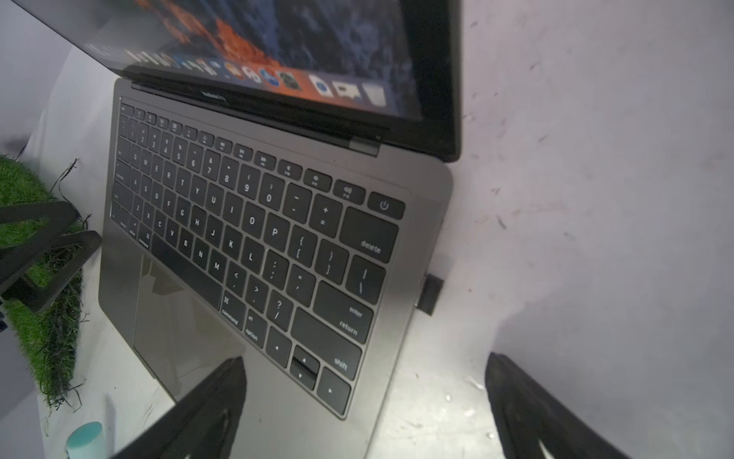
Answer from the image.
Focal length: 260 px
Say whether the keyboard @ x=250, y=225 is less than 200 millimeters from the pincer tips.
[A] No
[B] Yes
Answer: B
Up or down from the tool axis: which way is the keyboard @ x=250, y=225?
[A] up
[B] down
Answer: A
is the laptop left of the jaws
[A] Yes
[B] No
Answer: A
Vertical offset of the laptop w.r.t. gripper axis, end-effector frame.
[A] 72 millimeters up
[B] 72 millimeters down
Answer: A
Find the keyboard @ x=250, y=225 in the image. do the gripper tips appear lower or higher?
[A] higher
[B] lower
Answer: B
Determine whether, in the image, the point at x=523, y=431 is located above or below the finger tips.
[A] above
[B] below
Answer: B
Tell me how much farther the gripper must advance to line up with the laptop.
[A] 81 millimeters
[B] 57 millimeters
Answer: A
